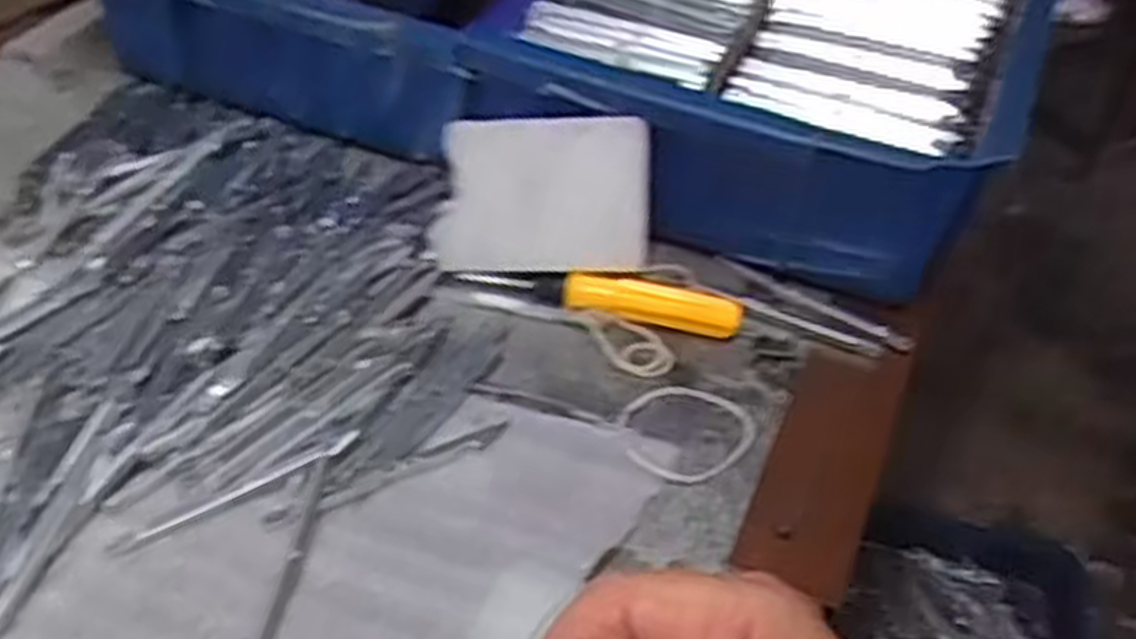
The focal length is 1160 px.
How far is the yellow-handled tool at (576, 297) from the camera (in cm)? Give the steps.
Opposite edges: (447, 274), (741, 326)
Actual size parallel to the image plane ≈ 12.2 cm
Size in the image = √((741 - 447)² + (326 - 274)²) = 299 px
Depth = focal length × actual size / size in the image = 1160 × 12.2 / 299 = 47.3 cm
